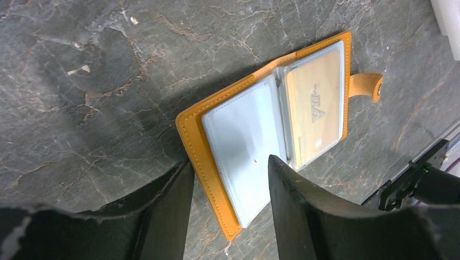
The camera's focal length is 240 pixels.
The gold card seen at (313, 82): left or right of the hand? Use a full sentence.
Aligning the TCP with the gold card requires a shift to the right.

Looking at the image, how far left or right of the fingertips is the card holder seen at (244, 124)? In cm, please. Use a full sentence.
The sideways correction needed to align the end effector with the card holder seen at (244, 124) is 0.9 cm to the right.

